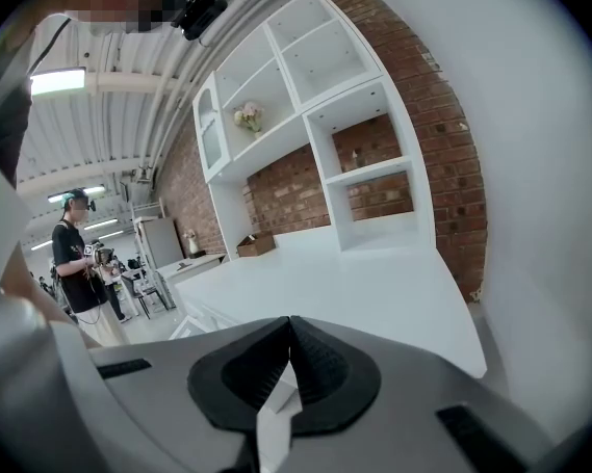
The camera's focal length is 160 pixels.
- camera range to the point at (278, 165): 94.3 cm
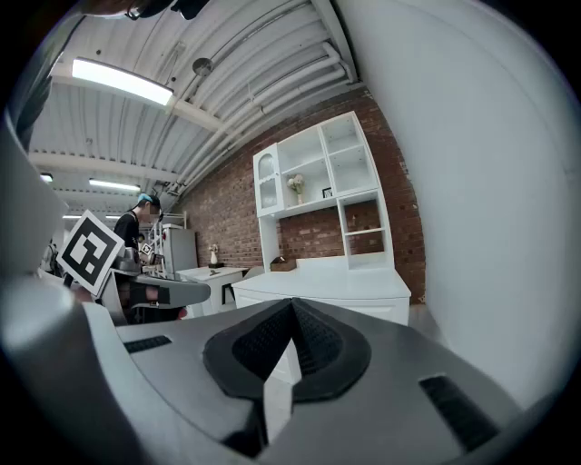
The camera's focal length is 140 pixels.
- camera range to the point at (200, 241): 255.1 cm
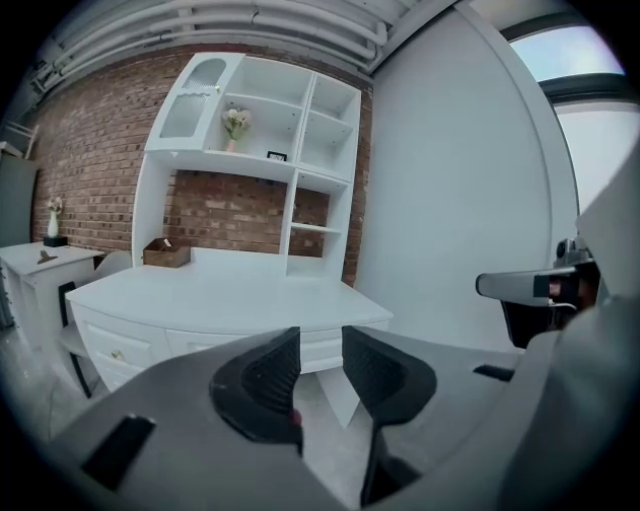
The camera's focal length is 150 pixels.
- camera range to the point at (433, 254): 65.8 cm
